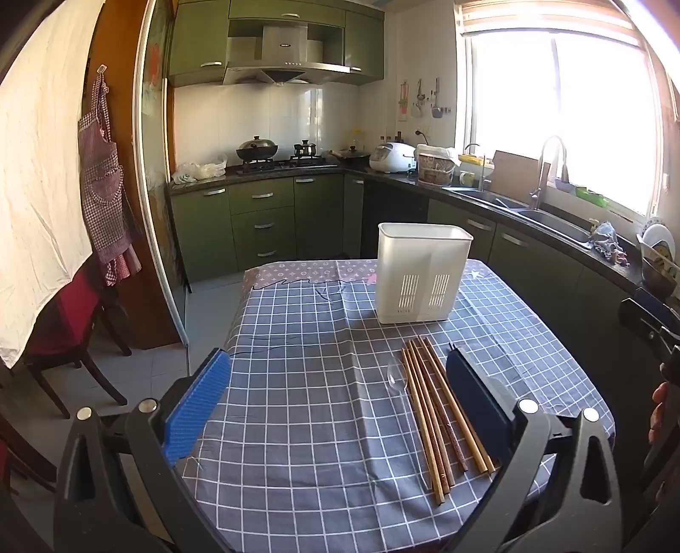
* **distance camera to the spot at <177, 117> (metres):** 1.52
* **point-to-point distance the spot at <400, 366>–the spot at <177, 117> (metres):** 2.30
* **the spot at <221, 434> depth estimate (metres):** 0.25
